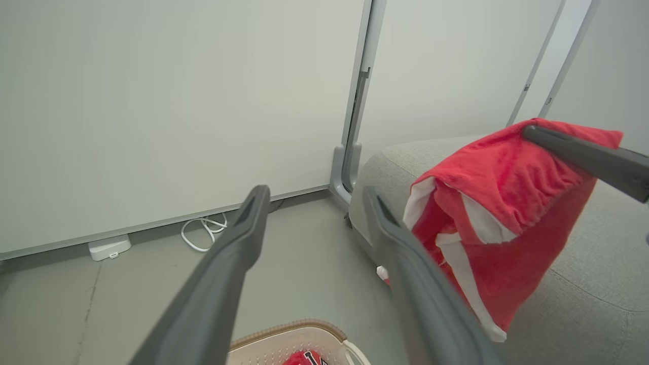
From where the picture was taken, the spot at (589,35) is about 41.1 in away.
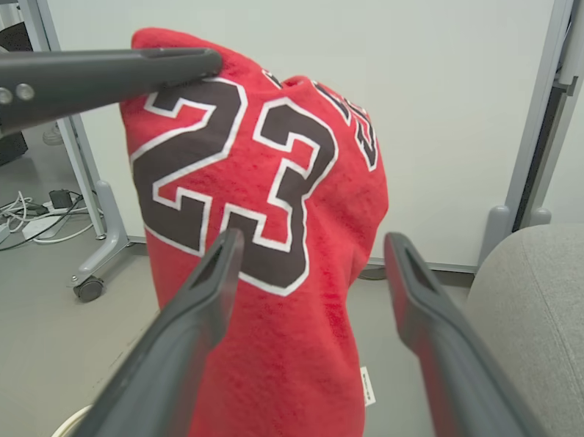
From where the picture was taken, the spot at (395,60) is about 25.3 in away.
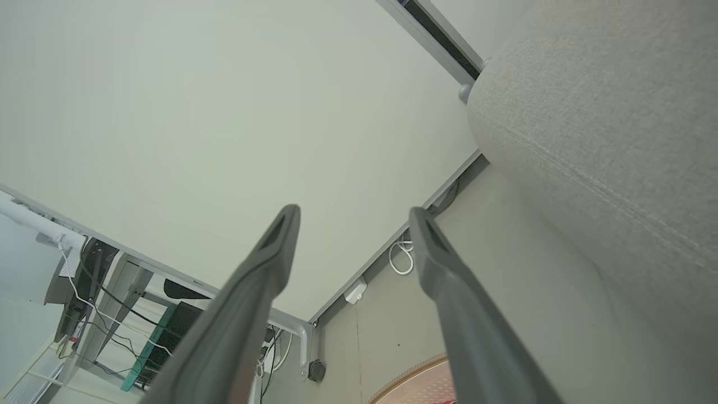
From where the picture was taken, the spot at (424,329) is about 27.0 in away.
